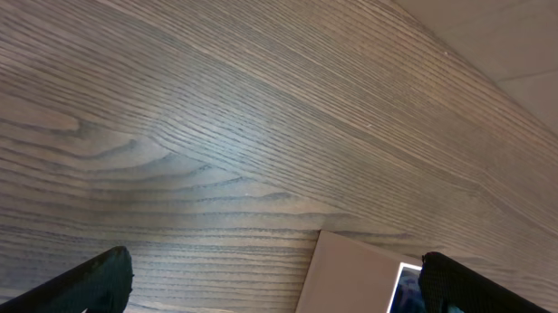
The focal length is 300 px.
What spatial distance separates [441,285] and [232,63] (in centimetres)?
23.1

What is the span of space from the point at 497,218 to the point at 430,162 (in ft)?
0.605

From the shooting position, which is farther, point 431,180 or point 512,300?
point 431,180

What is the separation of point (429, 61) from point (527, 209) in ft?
1.093

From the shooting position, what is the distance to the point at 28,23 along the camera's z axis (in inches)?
7.76

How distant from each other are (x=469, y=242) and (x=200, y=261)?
15.26 inches

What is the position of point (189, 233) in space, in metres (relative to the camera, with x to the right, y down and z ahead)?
(-0.075, 0.065, 0.247)

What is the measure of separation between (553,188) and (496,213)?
180 millimetres

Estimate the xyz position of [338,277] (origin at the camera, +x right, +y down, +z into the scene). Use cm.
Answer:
(5.2, 10.5, 25.5)

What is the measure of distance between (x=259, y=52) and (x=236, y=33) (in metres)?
0.025

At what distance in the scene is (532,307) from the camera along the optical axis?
0.201 feet

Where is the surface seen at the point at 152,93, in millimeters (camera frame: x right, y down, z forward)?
(-100, -50, 232)

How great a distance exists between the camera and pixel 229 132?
0.857ft

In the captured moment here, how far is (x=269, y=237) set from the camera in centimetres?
28.0

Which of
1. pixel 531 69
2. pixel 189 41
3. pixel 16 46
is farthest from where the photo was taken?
pixel 531 69

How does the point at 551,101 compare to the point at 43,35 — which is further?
the point at 551,101

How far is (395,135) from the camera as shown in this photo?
0.353 m

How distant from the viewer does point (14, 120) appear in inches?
7.65

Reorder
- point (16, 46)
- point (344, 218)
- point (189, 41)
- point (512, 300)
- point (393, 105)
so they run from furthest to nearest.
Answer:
point (393, 105), point (344, 218), point (189, 41), point (16, 46), point (512, 300)

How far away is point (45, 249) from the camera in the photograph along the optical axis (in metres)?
0.203

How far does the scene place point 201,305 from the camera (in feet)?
0.828

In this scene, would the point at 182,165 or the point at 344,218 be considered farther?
the point at 344,218

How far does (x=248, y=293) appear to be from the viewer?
27.2 cm
